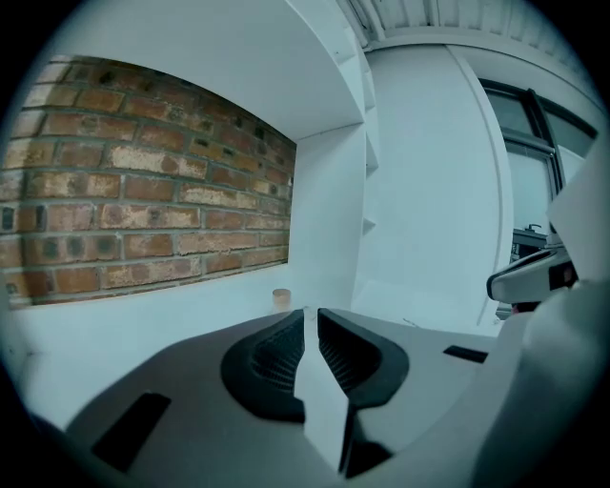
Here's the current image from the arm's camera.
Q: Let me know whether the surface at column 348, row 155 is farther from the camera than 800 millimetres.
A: nope
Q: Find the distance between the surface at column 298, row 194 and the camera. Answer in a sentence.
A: Seen from the camera, the surface at column 298, row 194 lies at a depth of 434 millimetres.
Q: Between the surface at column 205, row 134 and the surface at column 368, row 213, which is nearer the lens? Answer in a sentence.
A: Between the surface at column 368, row 213 and the surface at column 205, row 134, the lens is nearest to the surface at column 205, row 134.
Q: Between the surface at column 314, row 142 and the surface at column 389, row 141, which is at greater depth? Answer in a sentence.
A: Of the surface at column 314, row 142 and the surface at column 389, row 141, the one sitting further away is the surface at column 389, row 141.
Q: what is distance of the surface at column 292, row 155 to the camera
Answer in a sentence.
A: The surface at column 292, row 155 has a depth from the camera of 529 millimetres.
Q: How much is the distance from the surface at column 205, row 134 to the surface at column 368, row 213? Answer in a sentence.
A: The Euclidean distance from the surface at column 205, row 134 to the surface at column 368, row 213 measures 616 millimetres.
